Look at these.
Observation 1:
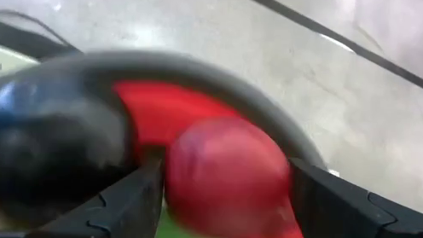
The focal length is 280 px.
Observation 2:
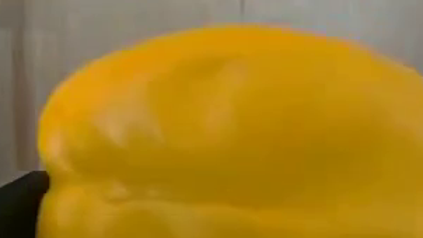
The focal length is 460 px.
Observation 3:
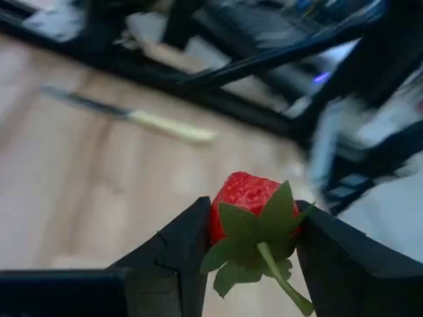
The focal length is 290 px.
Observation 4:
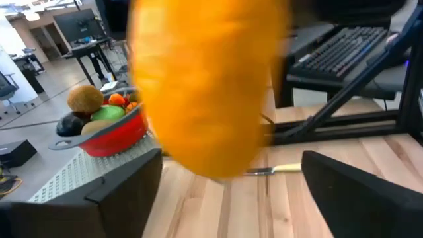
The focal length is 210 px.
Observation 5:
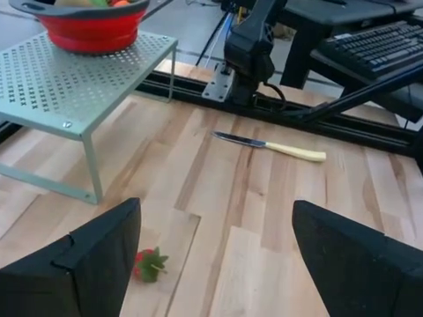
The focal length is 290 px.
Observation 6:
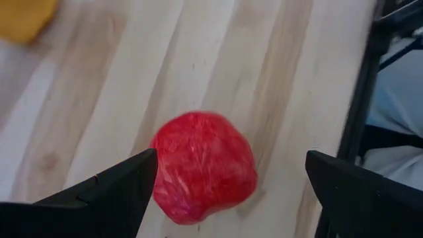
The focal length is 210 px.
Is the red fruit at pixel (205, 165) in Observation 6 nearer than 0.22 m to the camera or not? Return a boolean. true
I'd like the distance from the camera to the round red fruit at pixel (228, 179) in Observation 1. approx. 0.093 m
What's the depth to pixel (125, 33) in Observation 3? approx. 0.414 m
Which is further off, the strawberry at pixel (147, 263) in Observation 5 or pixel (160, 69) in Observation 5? pixel (160, 69) in Observation 5
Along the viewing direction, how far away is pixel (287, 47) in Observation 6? approx. 0.214 m
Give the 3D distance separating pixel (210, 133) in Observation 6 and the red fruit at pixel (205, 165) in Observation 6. approx. 0.022 m
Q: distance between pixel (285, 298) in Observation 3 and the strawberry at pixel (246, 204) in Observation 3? approx. 0.233 m
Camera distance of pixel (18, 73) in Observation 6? approx. 0.187 m
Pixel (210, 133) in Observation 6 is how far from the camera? approx. 0.141 m
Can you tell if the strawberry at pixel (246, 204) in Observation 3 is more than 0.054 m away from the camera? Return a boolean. true
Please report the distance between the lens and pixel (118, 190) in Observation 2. approx. 0.072 m
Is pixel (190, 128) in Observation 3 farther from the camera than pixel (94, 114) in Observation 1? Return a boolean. true
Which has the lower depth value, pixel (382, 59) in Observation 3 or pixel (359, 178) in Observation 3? pixel (382, 59) in Observation 3
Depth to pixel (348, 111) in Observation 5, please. approx. 0.676 m
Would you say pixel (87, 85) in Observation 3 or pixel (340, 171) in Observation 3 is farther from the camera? pixel (340, 171) in Observation 3
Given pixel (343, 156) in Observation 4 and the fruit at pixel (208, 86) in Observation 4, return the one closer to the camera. the fruit at pixel (208, 86) in Observation 4
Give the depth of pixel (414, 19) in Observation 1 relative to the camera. approx. 2.035 m
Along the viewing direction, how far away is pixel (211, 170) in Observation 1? approx. 0.093 m
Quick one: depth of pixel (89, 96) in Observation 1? approx. 0.096 m
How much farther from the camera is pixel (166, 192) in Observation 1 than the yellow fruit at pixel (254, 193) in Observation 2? 0.033 m
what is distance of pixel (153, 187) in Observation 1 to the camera approx. 0.089 m
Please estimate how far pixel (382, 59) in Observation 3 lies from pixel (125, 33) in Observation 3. approx. 0.382 m
